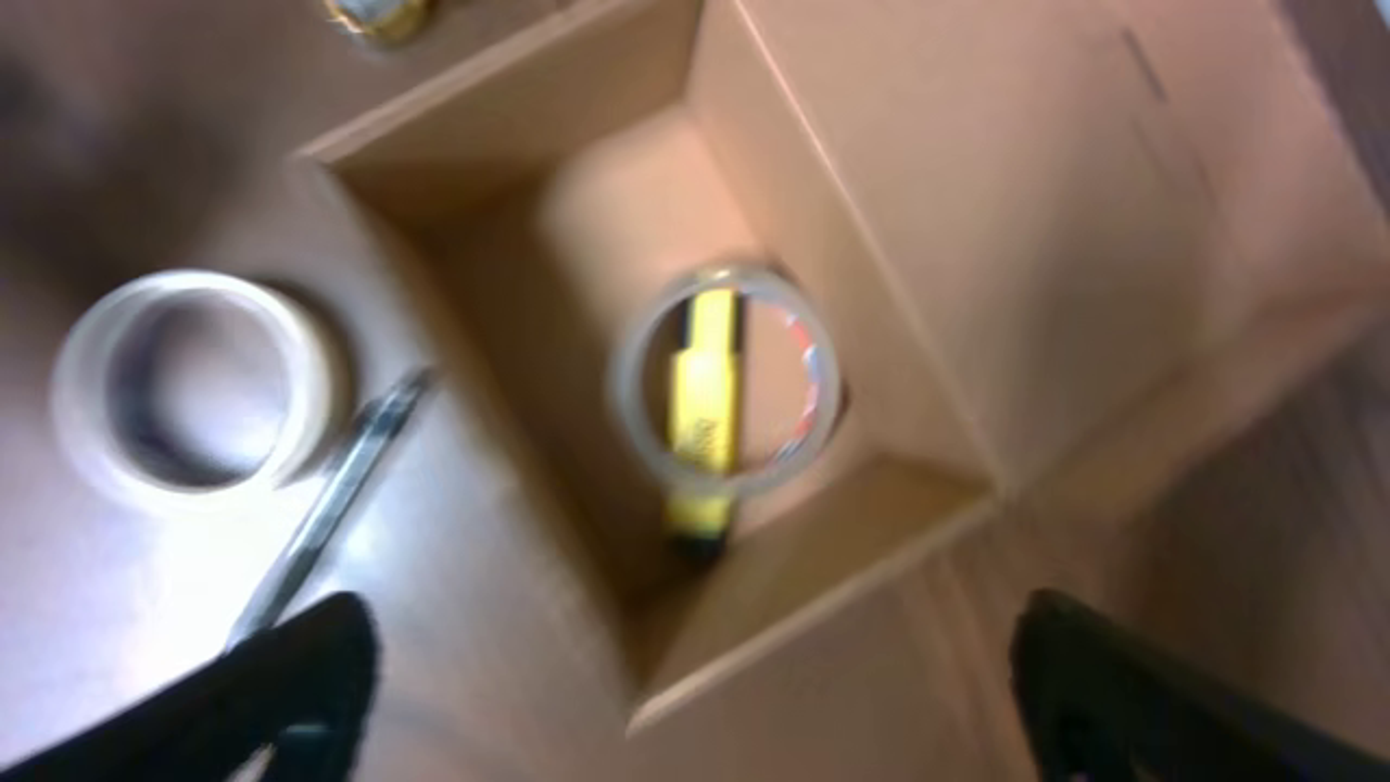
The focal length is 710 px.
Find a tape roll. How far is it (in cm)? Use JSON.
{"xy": [90, 400], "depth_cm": 27.0}
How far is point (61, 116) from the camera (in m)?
0.283
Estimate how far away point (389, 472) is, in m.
0.296
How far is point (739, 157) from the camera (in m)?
0.274
